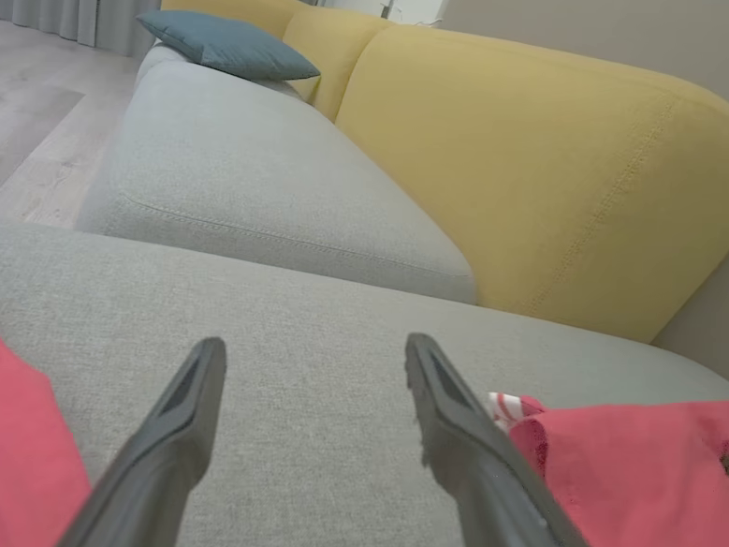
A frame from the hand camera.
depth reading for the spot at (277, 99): 1.3 m
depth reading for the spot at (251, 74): 1.5 m
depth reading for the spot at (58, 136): 1.4 m
